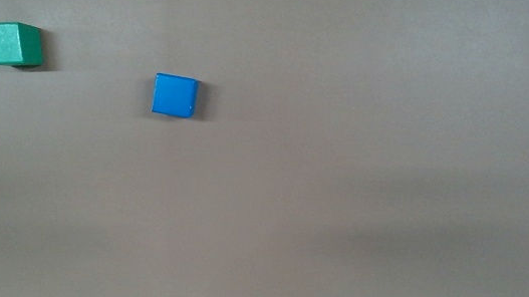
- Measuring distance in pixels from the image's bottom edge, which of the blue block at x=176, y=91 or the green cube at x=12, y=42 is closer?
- The blue block.
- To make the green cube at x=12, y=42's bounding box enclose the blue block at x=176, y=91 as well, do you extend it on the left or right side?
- Right.
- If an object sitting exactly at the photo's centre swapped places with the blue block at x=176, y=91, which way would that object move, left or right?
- Left.
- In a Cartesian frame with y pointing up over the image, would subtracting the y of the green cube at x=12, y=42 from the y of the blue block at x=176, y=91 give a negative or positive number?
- Negative.
